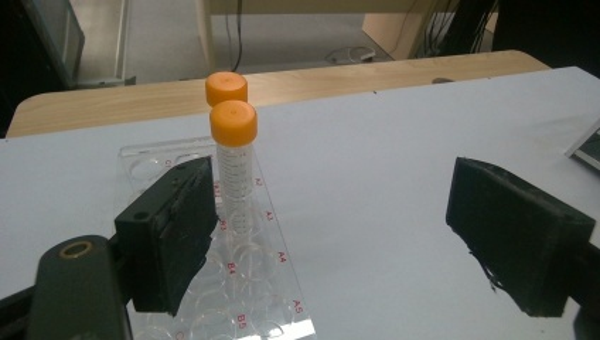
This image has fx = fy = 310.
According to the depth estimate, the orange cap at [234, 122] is 133 millimeters from the camera.
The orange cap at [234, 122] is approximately 20 millimeters in width.
